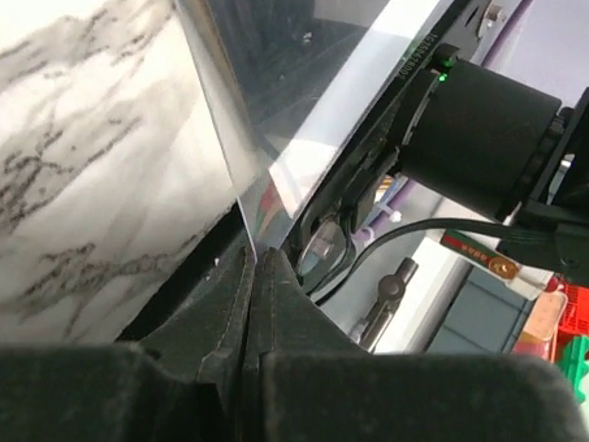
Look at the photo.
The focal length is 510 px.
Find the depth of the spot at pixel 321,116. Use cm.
approx. 16.2 cm

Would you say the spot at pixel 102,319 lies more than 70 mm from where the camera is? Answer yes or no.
yes

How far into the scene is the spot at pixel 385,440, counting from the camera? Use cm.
approx. 3.1 cm

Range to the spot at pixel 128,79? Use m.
approx. 0.085 m

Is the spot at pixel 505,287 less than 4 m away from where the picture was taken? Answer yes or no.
yes

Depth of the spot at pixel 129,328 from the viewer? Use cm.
approx. 13.8 cm

